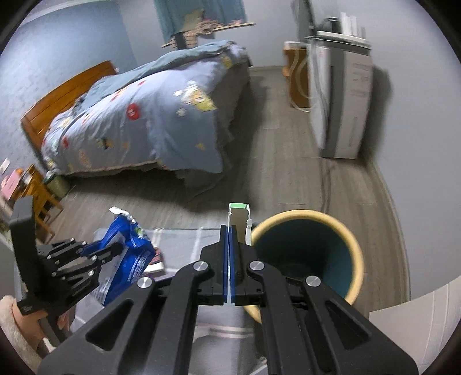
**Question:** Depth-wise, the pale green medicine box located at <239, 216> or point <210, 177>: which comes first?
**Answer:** The pale green medicine box located at <239, 216>.

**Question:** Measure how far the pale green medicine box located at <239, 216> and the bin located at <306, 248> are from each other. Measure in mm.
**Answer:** About 388 mm.

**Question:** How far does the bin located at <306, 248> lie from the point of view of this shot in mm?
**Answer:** About 440 mm.

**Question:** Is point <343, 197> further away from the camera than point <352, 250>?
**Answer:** Yes.

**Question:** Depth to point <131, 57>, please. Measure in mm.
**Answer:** About 2333 mm.

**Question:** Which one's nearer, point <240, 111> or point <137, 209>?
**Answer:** Point <137, 209>.

